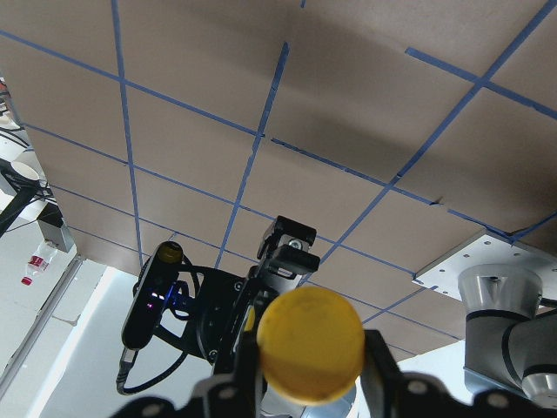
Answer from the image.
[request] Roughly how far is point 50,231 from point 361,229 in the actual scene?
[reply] 112.9 centimetres
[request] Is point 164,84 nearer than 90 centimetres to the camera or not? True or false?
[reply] true
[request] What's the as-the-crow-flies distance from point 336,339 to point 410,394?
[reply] 3.5 centimetres
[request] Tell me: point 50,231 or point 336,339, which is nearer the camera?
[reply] point 336,339
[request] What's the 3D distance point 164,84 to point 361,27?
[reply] 32.6 centimetres
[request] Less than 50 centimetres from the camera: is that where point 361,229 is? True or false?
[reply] false
